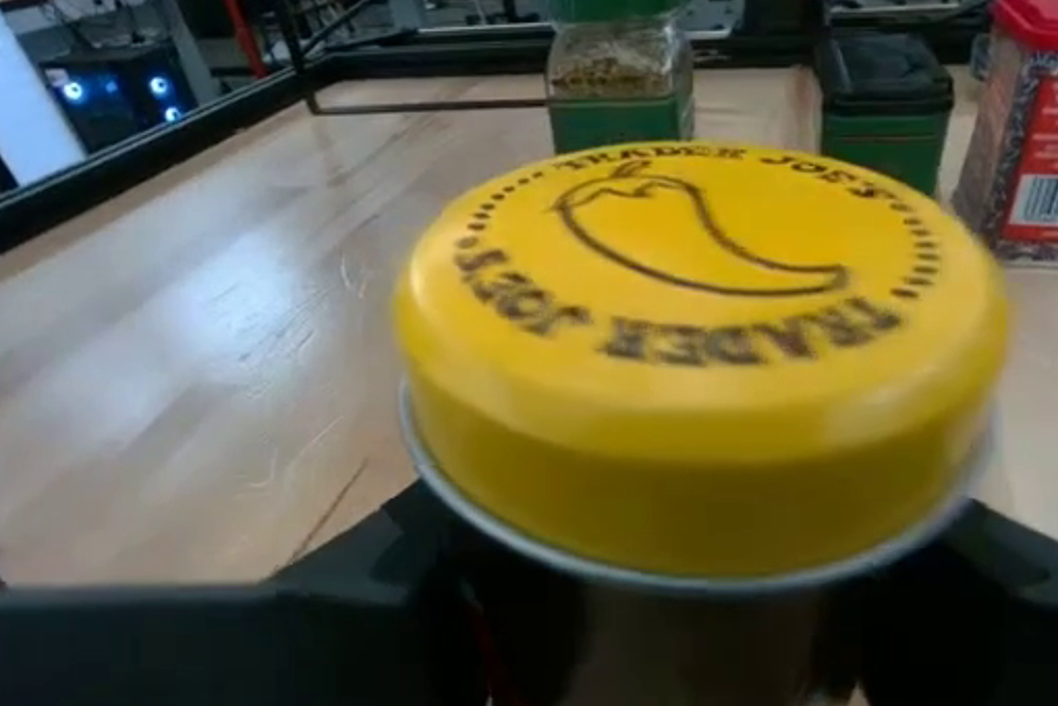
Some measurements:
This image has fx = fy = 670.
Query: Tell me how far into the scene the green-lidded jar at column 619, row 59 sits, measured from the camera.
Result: Approximately 19.8 cm.
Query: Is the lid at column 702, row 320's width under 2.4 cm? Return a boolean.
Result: False
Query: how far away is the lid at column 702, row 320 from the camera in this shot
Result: The depth is 5.3 cm.
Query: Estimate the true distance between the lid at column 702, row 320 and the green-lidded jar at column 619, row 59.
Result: About 16.6 cm.
